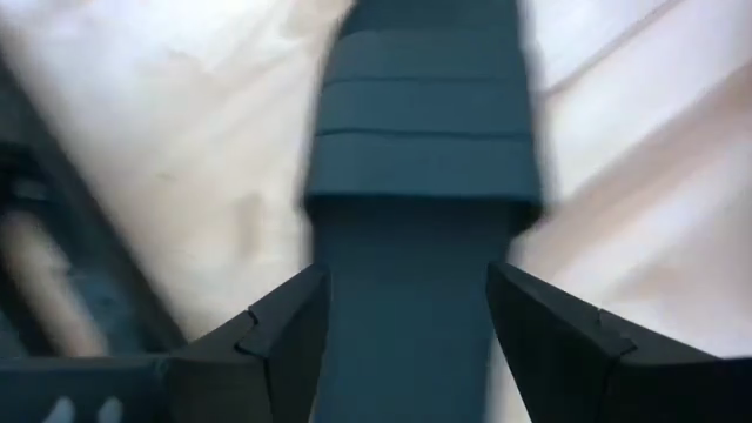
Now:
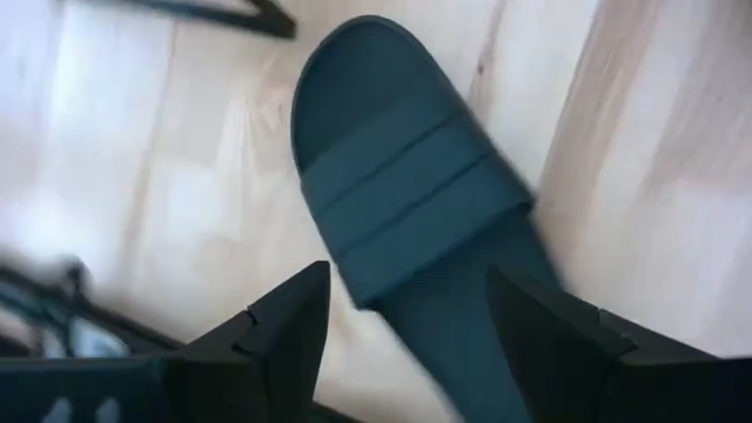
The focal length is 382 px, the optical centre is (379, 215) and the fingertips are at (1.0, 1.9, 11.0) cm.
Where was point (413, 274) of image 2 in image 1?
[376, 195]
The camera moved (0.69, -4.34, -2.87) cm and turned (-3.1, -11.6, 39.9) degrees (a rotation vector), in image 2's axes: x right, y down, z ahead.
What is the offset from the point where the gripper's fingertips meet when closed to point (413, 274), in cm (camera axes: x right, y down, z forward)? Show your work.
Match in image 1: (376, 195)
Lens distortion: small
Corrected for the turn = (376, 195) rotated by (3.1, 11.6, -39.9) degrees = (429, 156)
Disparity in y = 156 − 274 = -118 px
Pixels from centre = 156 − 215 = -59 px
Depth = (focal length × move down − pixels from centre × move ahead) ÷ disparity = (382 × (-4.34) − (-59) × (-2.87)) ÷ (-118) = (-1657.88 − 169.33) ÷ (-118) = -1827.21 ÷ (-118) = 15.5 cm
Right of the camera = (x − centre x) × depth ÷ focal length = (413 − 379) × 15.5 ÷ 382 = 1.4 cm
Down from the camera = (y − centre y) × depth ÷ focal length = (274 − 215) × 15.5 ÷ 382 = 2.4 cm
Offset = (right, down, depth) − fingertips = (1.4, 2.4, 15.5) − (1.0, 1.9, 11.0) = (0.4, 0.5, 4.5) cm
If I closed now, would that point be between the fingertips? no
